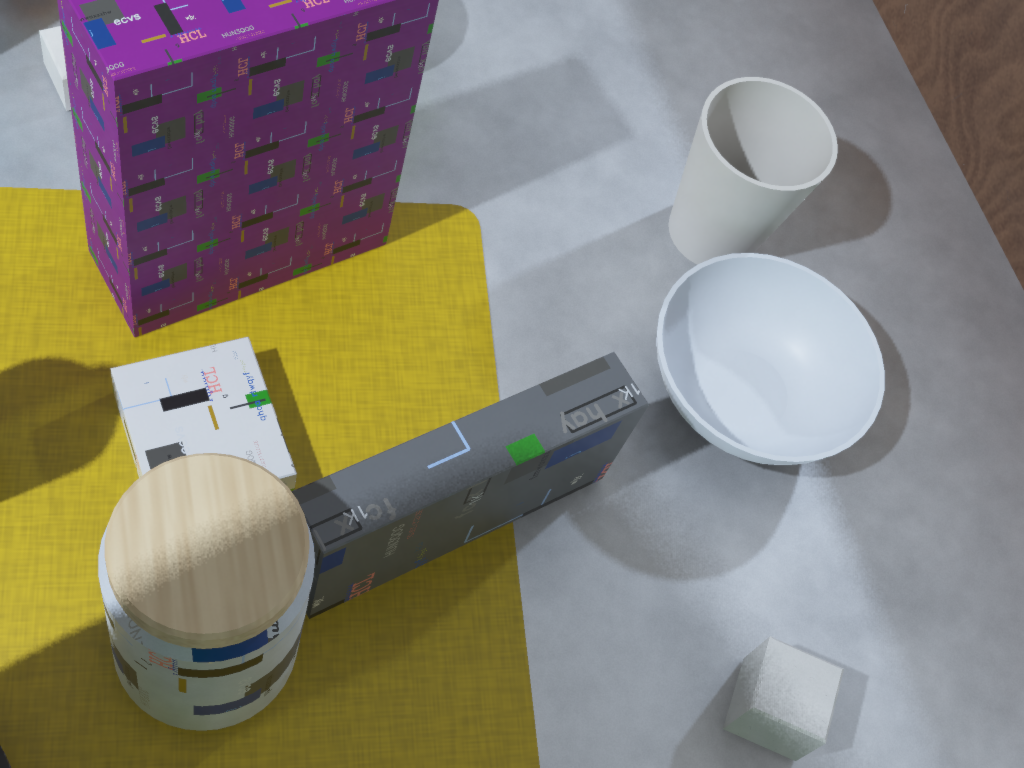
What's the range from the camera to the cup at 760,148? Depth: 81.5 cm.
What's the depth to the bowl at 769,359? The camera is 80.0 cm from the bowl at 769,359.
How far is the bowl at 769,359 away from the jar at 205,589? approx 40.2 cm
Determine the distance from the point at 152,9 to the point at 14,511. 26.3 cm or so.
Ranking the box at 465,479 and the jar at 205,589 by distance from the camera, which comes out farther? The box.
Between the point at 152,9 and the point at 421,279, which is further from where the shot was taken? It would be the point at 421,279.
